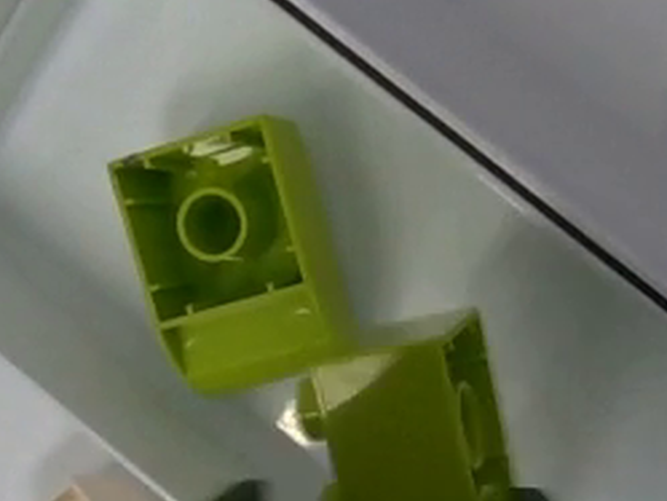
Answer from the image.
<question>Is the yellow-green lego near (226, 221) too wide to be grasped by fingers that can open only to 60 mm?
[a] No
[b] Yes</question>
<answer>a</answer>
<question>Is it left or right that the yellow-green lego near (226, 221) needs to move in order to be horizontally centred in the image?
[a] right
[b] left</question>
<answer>a</answer>
